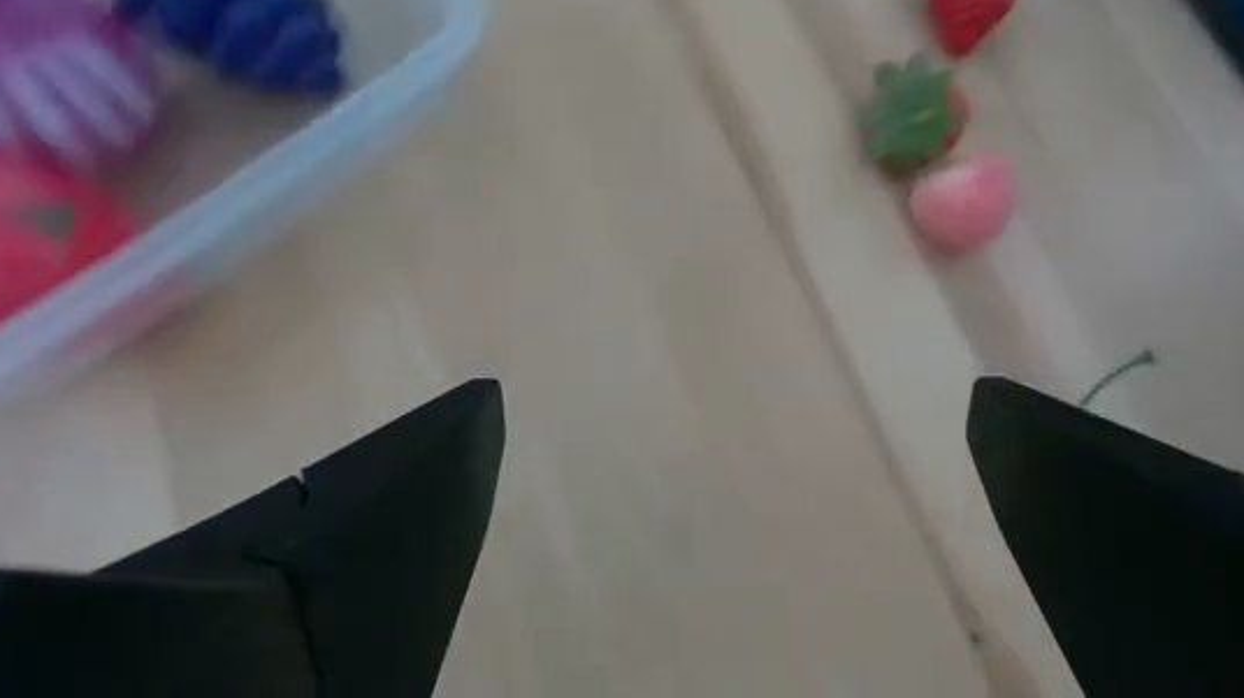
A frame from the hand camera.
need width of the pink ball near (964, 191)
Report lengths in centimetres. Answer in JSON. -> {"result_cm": 3.3}
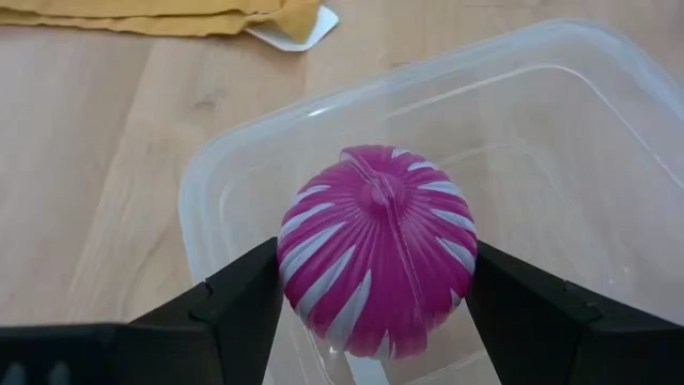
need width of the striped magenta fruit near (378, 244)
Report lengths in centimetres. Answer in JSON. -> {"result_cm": 4.8}
